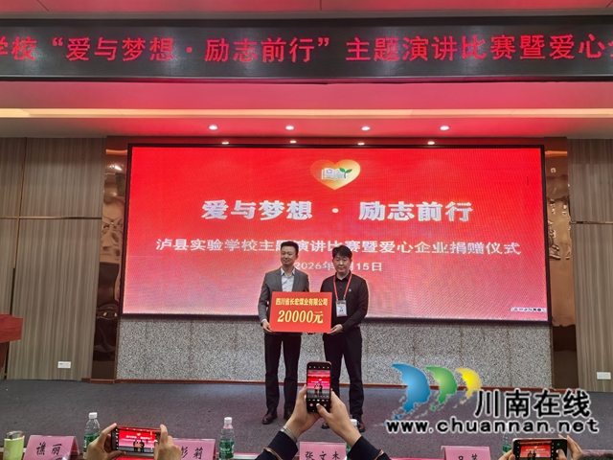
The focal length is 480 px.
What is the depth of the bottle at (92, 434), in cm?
208.7
